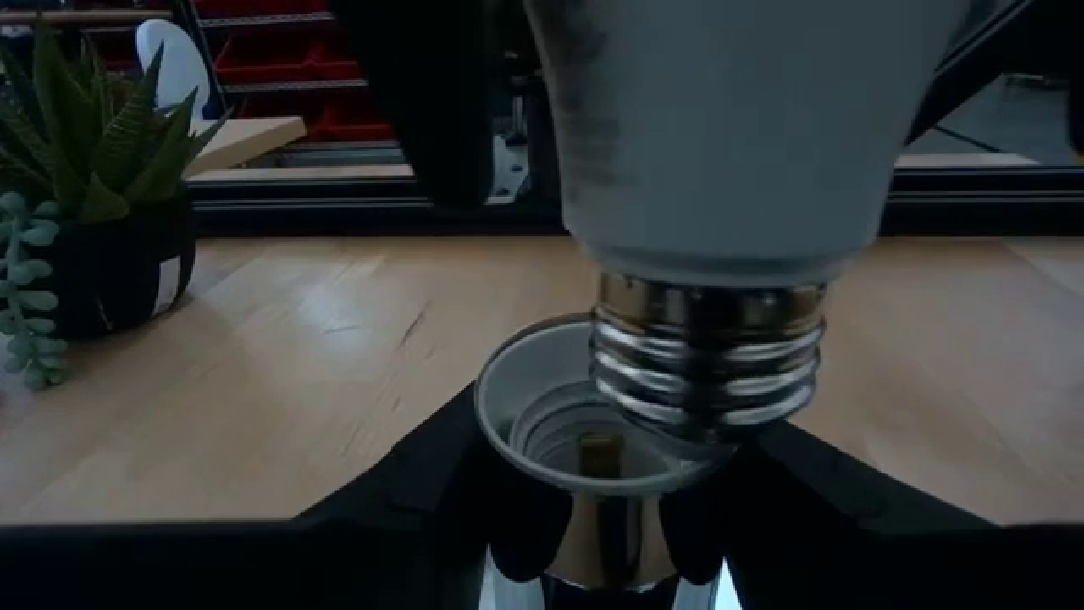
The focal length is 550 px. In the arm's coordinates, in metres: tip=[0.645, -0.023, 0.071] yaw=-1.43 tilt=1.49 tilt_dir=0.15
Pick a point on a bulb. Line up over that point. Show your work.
Bulb: pixel (735, 102)
Spot straight below the gripper: (595, 599)
Offset right in the picture: about 0.008 m
Offset up in the picture: about -0.045 m, ignoring height (the point only appears above the landing spot because of the viewpoint)
Picture right, in the arm's axes = (cos(yaw), sin(yaw)) = (cos(-1.43), sin(-1.43)) = (0.140, -0.990)
Picture up, in the arm's axes = (-sin(yaw), cos(yaw)) = (0.990, 0.140)
Move = offset right * picture right + offset up * picture up = 0.008 * (0.140, -0.990) + (-0.045) * (0.990, 0.140) = (-0.043, -0.014) m
Target = tip + move = (0.645, -0.023) + (-0.043, -0.014) = (0.602, -0.037) m
Distance to move = sqrt((-0.043)^2 + (-0.014)^2) = 0.045 m
Lined up to begin with (within 0.02 m)? 0.045 >= 0.02, so no
